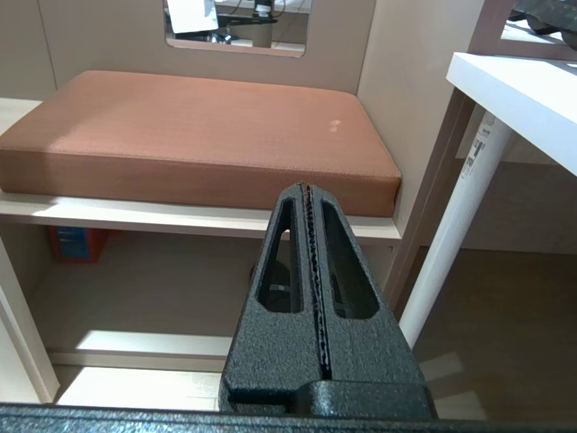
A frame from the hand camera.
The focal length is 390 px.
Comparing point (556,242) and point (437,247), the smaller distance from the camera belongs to point (437,247).
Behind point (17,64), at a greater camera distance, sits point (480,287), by 27.7 cm.
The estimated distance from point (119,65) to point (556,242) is 147.0 cm.
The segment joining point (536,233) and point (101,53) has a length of 141.7 cm.
